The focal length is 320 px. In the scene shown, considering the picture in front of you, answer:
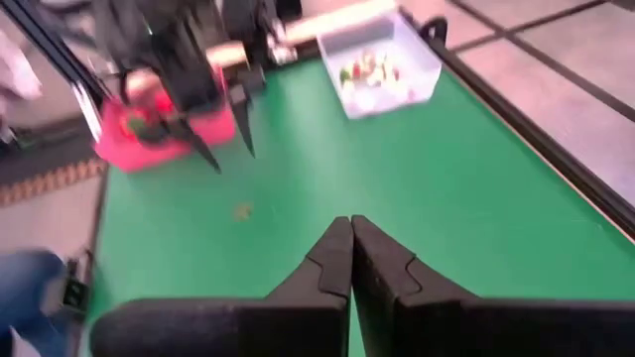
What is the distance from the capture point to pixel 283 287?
0.208 ft

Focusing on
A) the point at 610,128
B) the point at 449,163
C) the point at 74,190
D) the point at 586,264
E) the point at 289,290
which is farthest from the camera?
the point at 74,190

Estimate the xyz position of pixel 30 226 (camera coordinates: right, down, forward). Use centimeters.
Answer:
(-167.8, 28.9, 188.3)

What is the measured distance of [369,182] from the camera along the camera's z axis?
20.81 inches

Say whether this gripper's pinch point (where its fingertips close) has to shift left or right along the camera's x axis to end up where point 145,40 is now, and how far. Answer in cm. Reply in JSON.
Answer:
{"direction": "left", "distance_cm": 20.5}

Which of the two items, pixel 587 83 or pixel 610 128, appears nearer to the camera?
pixel 610 128

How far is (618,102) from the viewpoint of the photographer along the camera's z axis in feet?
5.57

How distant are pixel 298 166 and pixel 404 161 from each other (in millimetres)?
183

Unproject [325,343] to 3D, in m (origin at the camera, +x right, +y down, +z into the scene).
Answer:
(0.001, 0.019, 0.037)

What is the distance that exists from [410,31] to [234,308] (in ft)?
2.43

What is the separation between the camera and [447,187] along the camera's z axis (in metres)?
0.50

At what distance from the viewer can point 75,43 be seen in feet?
2.13

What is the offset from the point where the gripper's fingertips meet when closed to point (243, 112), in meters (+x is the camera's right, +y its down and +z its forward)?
(-0.109, -0.106, 0.329)

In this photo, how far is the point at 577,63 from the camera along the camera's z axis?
194.9 centimetres

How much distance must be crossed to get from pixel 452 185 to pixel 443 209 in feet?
0.16

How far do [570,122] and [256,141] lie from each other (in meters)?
1.77

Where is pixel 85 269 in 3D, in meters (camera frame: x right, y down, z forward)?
(-0.368, 0.146, 0.512)

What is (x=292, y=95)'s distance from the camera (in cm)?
70.8

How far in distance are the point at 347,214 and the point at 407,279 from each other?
1.426 ft

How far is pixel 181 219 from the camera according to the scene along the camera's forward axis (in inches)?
21.50

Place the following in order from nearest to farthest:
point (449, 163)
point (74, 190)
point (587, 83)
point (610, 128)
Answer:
point (449, 163)
point (610, 128)
point (587, 83)
point (74, 190)

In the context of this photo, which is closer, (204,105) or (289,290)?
(289,290)

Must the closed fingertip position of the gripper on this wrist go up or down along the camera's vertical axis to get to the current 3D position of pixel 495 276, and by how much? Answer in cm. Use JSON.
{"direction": "down", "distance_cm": 10.6}

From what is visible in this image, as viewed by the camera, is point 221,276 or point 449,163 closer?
point 221,276

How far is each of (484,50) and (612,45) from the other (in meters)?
0.72

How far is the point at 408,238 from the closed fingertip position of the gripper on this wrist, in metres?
0.37

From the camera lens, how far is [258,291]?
446mm
